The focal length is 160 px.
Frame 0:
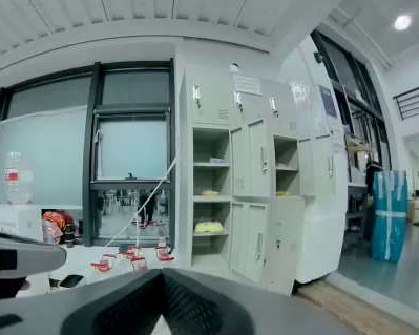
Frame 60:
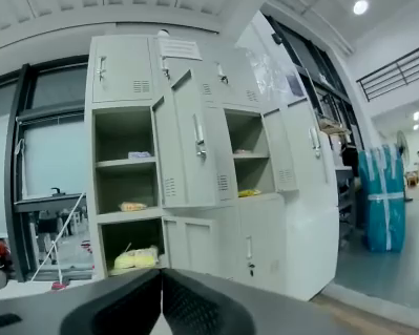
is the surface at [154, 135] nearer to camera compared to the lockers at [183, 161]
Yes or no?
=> no
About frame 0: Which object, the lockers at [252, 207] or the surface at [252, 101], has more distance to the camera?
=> The surface at [252, 101] sits farther back.
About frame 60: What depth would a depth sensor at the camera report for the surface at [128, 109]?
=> I'd say 1.9 feet.
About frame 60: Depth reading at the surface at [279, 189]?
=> Roughly 2.7 feet.
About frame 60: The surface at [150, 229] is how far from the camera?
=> Approximately 2.9 feet.
